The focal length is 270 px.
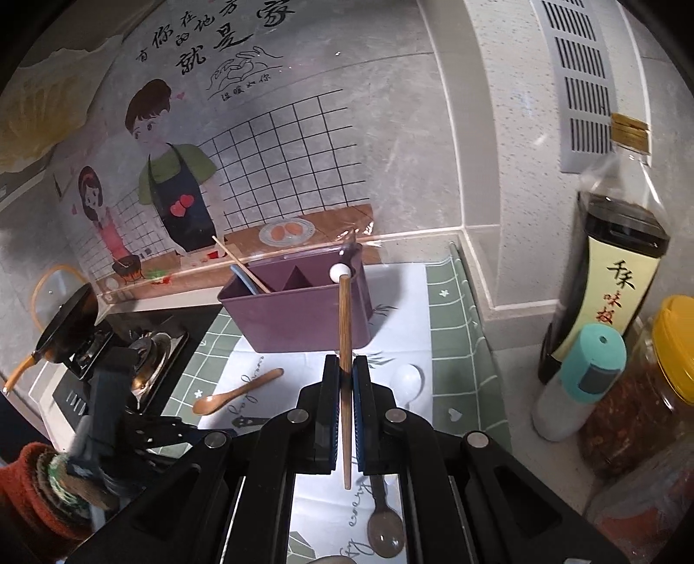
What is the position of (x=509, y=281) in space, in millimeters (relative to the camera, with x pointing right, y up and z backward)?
(166, 14, -237)

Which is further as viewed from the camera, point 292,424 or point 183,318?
point 183,318

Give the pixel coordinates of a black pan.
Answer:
(65,330)

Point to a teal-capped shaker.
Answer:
(581,382)

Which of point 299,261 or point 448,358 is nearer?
point 448,358

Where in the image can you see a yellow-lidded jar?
(651, 391)

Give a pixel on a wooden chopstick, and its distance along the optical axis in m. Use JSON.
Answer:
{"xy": [345, 330], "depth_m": 0.131}

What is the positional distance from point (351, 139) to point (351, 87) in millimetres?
85

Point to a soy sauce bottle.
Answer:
[607,269]

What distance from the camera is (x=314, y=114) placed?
0.33 m

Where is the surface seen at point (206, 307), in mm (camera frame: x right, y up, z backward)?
(-301, -27, -518)

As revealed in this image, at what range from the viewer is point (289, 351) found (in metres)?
0.36

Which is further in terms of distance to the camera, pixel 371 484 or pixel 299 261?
pixel 299 261

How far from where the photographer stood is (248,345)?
398mm

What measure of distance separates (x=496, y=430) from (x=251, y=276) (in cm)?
36.1

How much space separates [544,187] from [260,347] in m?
0.40

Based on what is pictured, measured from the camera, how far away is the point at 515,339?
0.866ft

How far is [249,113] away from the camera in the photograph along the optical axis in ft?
1.11

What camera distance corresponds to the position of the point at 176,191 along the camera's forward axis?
17.72 inches

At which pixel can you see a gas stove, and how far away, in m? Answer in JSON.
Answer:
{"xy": [143, 352], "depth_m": 0.405}

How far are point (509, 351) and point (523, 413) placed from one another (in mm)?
83

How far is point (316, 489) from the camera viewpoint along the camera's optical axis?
20.9 cm

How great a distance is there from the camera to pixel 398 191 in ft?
1.29
